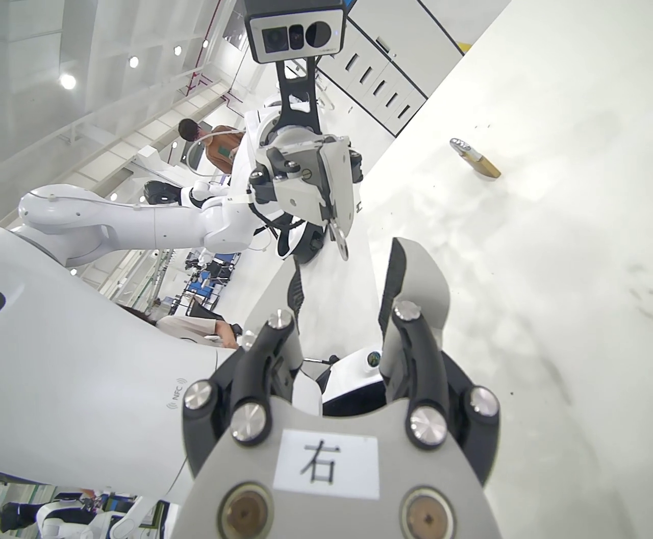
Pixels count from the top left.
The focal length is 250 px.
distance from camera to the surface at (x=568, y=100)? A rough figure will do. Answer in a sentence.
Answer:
Along the camera's viewing axis, the surface at (x=568, y=100) is 229 millimetres out.
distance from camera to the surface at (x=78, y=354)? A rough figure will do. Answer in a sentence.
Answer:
Along the camera's viewing axis, the surface at (x=78, y=354) is 259 millimetres out.
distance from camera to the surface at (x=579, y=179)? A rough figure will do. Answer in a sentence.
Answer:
Along the camera's viewing axis, the surface at (x=579, y=179) is 197 millimetres out.
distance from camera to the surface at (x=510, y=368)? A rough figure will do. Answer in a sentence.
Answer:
Along the camera's viewing axis, the surface at (x=510, y=368) is 189 millimetres out.
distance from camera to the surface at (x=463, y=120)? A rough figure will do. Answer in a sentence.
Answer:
Along the camera's viewing axis, the surface at (x=463, y=120) is 364 millimetres out.
